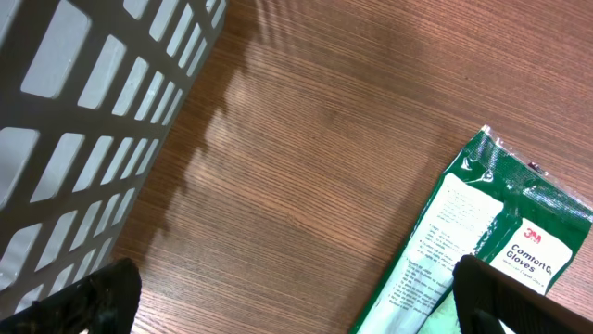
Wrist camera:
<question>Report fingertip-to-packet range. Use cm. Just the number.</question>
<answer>22.5</answer>
